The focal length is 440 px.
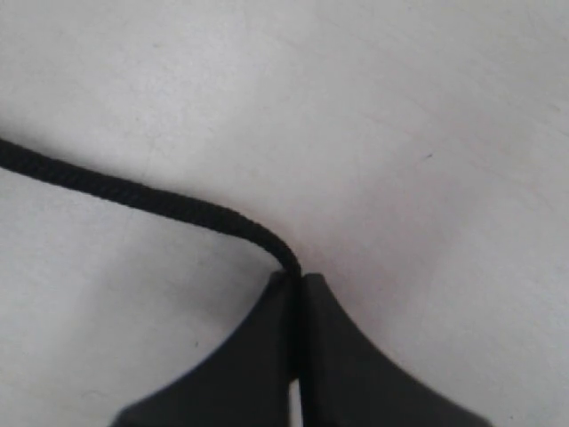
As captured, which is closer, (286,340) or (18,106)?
(286,340)

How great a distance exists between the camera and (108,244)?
120mm

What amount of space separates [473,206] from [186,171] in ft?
0.274

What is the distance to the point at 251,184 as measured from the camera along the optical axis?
123 millimetres

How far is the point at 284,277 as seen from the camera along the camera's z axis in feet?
0.373

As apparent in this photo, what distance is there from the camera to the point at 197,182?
12.1cm

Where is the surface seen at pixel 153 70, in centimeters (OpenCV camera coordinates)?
(-3.5, -3.4, 11.8)

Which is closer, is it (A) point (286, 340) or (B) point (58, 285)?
(A) point (286, 340)

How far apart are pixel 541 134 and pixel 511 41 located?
29 millimetres

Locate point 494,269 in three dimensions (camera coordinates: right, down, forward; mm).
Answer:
(63, 22, 132)

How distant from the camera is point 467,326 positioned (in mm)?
132

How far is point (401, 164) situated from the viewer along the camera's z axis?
0.126m

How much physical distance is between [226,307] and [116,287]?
31 mm

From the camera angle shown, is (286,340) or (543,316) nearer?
(286,340)

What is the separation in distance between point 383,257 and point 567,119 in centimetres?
6.8

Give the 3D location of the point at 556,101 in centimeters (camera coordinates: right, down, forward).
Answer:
(8.0, -2.8, 13.0)

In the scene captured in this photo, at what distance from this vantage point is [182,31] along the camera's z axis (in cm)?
11.8

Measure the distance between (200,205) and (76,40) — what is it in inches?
2.10

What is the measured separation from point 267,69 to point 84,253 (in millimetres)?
70

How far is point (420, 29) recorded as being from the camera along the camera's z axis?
12.4cm

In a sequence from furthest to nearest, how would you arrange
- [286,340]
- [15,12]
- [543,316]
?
[543,316] > [15,12] > [286,340]

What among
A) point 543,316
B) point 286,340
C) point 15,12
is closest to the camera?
point 286,340

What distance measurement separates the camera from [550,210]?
132 mm
